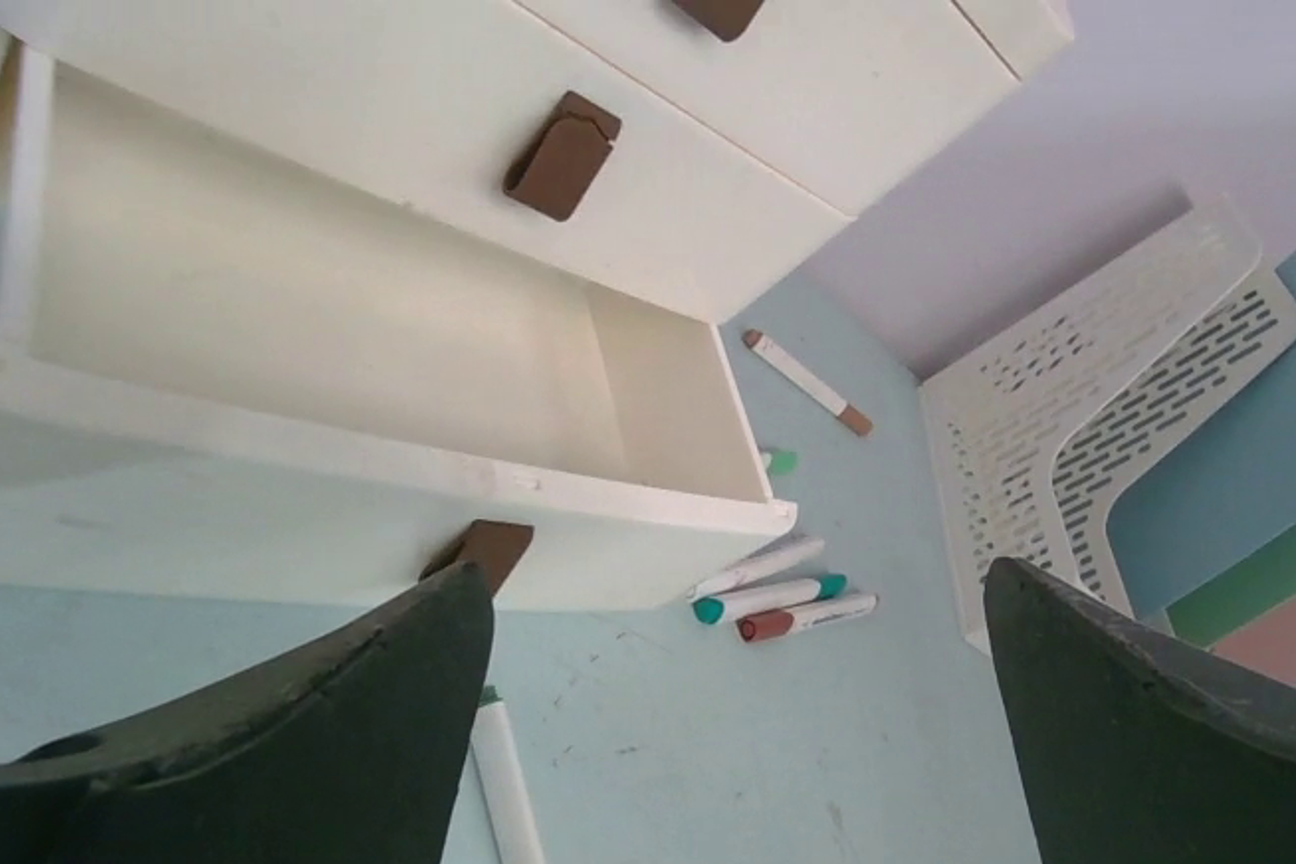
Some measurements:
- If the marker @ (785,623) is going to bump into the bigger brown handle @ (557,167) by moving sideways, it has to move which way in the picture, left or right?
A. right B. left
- B
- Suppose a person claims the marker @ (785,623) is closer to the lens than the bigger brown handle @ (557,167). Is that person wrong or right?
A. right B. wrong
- B
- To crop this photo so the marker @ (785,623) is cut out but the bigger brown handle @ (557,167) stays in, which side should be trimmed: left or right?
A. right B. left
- A
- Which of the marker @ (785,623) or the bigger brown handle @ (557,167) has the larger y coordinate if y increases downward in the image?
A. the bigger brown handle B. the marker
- B
